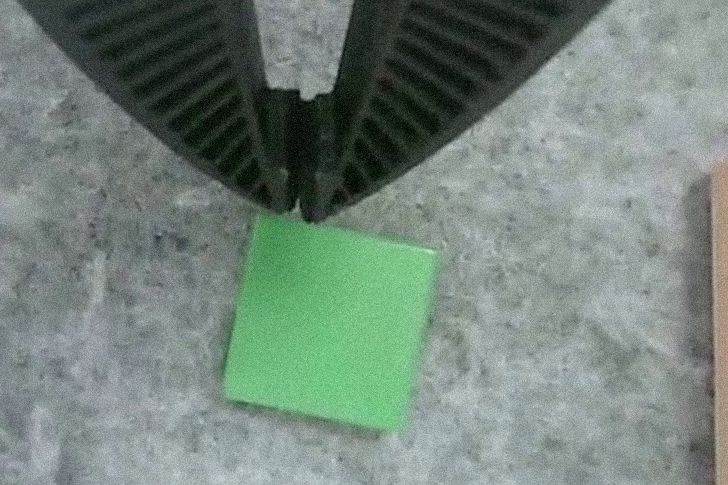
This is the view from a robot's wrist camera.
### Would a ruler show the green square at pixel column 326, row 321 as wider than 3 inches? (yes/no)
No

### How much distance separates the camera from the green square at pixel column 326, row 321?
About 5.9 inches

